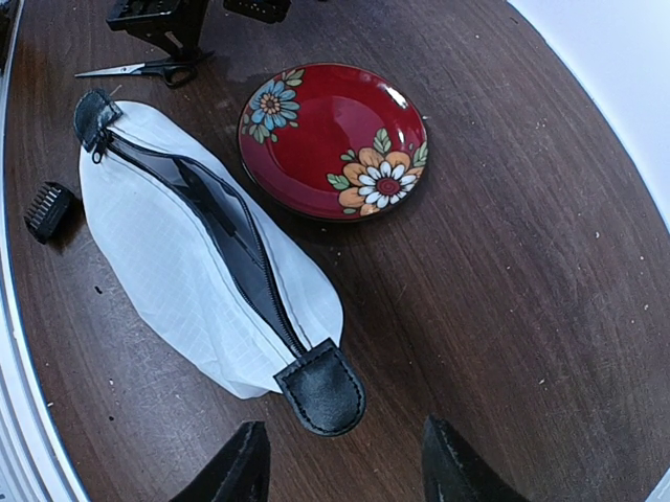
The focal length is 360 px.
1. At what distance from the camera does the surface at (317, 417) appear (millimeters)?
133
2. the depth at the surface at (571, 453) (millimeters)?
245
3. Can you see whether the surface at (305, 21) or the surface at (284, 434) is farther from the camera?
surface at (305, 21)
